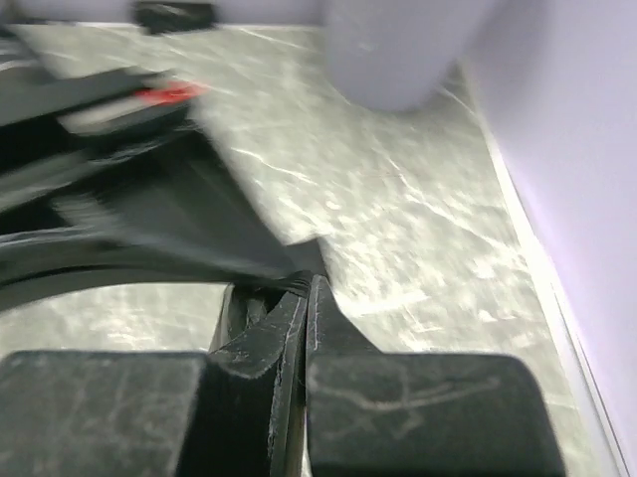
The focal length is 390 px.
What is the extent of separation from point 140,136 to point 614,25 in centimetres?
53.1

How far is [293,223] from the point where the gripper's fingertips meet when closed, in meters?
0.377

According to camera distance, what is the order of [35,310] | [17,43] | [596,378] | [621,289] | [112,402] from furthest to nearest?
[596,378], [621,289], [35,310], [17,43], [112,402]

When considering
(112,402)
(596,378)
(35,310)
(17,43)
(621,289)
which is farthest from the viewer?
(596,378)

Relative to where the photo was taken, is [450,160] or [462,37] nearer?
[462,37]

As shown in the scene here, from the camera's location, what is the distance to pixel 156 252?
5.46 inches

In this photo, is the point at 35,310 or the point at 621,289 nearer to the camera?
the point at 35,310

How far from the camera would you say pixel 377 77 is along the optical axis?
54.8cm

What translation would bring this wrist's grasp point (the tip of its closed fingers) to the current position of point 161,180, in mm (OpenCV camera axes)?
(-60, -41, 6)

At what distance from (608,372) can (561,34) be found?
17.71 inches

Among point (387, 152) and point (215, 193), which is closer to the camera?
point (215, 193)

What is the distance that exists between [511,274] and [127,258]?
531 mm

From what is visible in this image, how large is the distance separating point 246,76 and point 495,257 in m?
0.457

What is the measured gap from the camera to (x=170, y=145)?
0.506ft

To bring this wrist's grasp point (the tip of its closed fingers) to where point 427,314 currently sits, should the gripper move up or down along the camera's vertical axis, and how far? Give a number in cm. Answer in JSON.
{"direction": "down", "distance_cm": 8.3}

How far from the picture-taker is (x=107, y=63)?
0.564 meters

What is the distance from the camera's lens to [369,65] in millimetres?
530

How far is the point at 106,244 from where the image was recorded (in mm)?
127

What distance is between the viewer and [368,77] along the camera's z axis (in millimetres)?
553

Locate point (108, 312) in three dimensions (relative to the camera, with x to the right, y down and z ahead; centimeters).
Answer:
(-24.9, 8.7, 44.5)

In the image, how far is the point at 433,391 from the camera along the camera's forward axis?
3.2cm

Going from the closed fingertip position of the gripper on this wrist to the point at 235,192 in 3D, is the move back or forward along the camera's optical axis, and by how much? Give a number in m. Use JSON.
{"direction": "forward", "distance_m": 0.020}

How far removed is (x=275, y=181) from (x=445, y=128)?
29.0 cm

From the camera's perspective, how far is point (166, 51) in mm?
587

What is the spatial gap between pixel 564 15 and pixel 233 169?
1.770ft

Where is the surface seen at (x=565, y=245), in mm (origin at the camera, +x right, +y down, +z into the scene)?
(342, 14, 553)

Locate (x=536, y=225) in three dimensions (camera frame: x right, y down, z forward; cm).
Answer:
(32.0, -1.7, 58.9)
